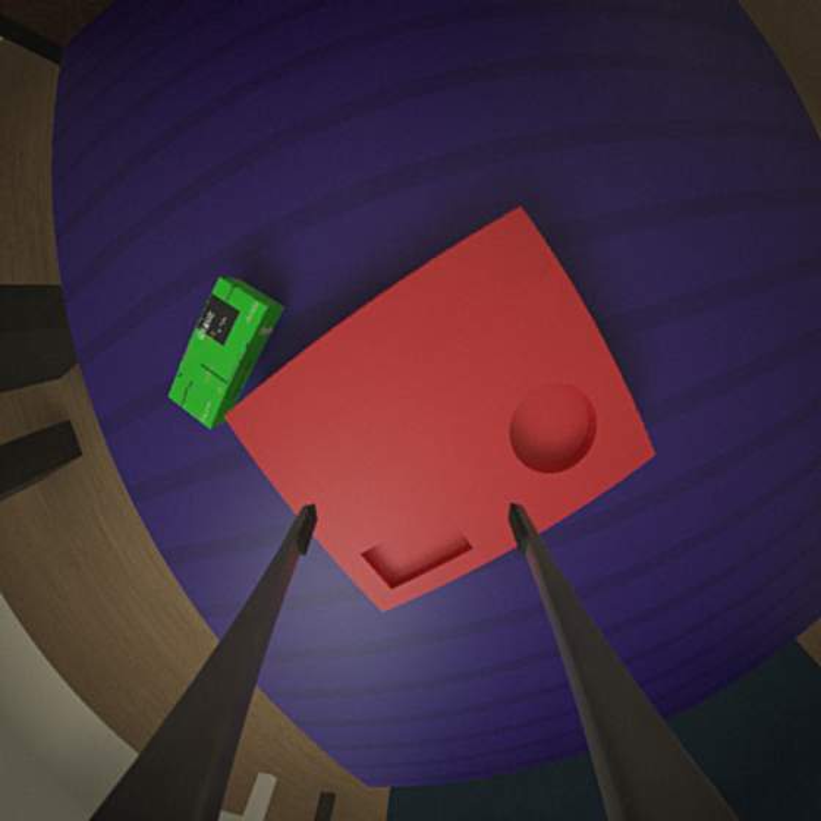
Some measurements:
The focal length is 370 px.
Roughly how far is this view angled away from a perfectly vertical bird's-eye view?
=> roughly 13 deg
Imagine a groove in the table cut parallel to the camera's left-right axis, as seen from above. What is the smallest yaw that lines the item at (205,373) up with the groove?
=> roughly 57 deg
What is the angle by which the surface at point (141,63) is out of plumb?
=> roughly 90 deg
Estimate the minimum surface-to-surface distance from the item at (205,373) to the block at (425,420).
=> roughly 1 cm
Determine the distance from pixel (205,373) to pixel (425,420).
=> roughly 11 cm
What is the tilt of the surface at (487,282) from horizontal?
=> roughly 0 deg
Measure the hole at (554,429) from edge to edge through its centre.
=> roughly 4 cm
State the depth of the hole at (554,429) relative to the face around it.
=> roughly 1 cm
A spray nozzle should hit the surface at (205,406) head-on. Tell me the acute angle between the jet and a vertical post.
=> roughly 0 deg
